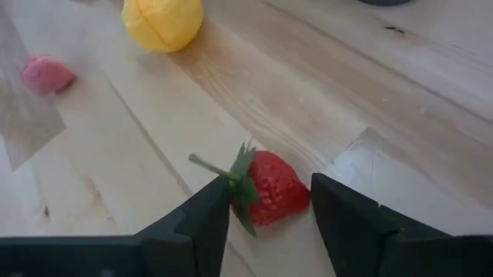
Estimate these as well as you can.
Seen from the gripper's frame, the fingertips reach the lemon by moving 6.2 cm left, 7.0 cm up and 6.9 cm forward.
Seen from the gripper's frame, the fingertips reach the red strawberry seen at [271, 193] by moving 0.0 cm left, 0.2 cm down and 0.5 cm back.
